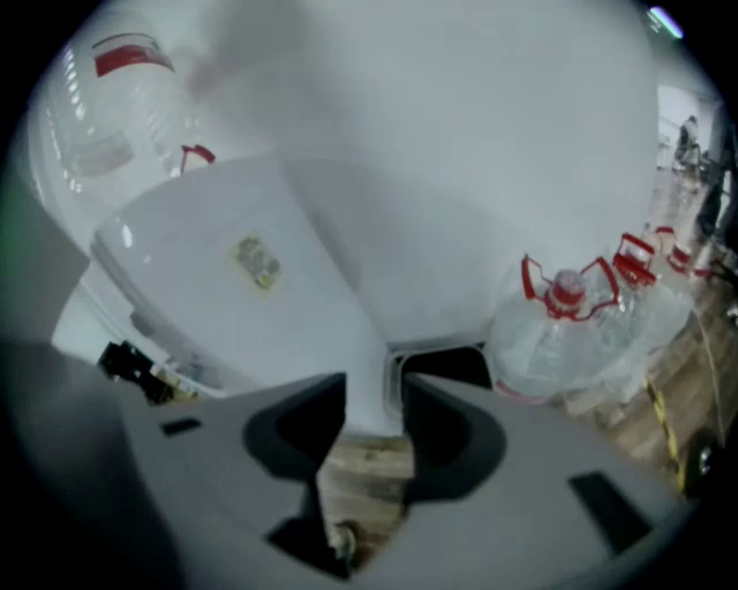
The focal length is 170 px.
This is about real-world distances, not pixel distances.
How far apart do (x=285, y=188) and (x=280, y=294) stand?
0.602 ft

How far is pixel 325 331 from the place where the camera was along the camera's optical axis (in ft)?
1.056

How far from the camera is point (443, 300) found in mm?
431

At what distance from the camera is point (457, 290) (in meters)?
0.404

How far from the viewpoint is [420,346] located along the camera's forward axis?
1.923 ft

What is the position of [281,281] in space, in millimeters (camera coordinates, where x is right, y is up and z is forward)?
(-134, 14, 242)

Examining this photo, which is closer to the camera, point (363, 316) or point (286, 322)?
point (286, 322)

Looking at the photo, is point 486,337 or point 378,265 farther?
point 486,337

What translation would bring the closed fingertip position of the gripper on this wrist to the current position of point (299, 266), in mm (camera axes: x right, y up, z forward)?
(-116, 94, 172)

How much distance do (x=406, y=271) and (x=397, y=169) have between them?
205 millimetres

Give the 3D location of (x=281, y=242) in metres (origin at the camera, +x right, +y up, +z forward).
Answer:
(-0.140, 0.076, 0.248)

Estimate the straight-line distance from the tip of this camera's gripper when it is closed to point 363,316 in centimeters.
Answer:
36.5

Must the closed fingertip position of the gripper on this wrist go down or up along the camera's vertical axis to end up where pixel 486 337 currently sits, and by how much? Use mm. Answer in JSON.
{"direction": "down", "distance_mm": 103}

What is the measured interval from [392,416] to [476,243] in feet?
1.834

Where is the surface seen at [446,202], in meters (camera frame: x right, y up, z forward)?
(0.129, 0.155, 0.271)

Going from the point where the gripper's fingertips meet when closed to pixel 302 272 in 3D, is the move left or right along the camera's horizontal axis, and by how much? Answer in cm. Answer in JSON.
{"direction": "left", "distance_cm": 11.2}

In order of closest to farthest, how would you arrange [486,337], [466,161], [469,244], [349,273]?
[466,161] < [469,244] < [349,273] < [486,337]

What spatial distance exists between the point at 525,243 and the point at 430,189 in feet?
0.790

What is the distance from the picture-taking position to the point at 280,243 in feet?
0.805

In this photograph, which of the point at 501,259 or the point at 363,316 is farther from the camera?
the point at 363,316

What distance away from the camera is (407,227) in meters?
0.312

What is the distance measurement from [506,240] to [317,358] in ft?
1.427

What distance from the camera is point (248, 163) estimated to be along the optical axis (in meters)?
0.188

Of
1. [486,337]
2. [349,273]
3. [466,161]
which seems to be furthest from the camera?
[486,337]

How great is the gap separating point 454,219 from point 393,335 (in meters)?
0.389

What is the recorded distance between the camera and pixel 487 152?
20.3cm

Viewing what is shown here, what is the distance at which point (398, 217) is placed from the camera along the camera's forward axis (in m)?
0.300
